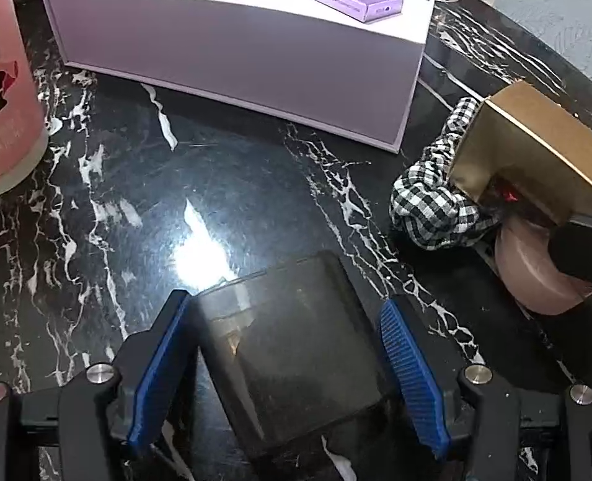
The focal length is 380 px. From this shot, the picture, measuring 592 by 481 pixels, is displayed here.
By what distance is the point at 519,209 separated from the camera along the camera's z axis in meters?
0.11

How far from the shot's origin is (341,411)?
8.2 centimetres

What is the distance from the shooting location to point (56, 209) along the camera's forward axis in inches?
5.74

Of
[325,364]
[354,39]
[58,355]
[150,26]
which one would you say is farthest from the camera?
[150,26]

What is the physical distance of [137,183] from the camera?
15.7 centimetres

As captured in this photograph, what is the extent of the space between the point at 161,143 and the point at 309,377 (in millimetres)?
134

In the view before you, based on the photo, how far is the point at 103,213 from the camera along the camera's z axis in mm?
147

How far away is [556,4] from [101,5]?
0.86 meters

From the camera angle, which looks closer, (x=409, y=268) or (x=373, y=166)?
(x=409, y=268)

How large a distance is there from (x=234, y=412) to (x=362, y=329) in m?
0.04

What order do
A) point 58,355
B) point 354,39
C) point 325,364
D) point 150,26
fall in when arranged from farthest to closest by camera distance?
1. point 150,26
2. point 354,39
3. point 58,355
4. point 325,364

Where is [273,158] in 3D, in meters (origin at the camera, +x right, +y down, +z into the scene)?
(-0.010, -0.037, 0.168)

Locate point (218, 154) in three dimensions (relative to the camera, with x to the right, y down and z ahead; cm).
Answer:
(-3.5, -3.9, 16.8)

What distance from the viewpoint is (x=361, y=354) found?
3.47 inches

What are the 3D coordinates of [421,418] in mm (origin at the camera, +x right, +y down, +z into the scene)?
(29, 42, 78)

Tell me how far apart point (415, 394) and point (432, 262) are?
0.235ft

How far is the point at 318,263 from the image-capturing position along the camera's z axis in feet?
0.32

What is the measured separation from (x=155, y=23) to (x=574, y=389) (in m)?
0.22

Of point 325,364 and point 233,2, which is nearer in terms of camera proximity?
point 325,364

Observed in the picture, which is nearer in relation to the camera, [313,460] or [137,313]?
[313,460]

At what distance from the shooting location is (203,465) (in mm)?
101

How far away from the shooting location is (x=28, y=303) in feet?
0.40
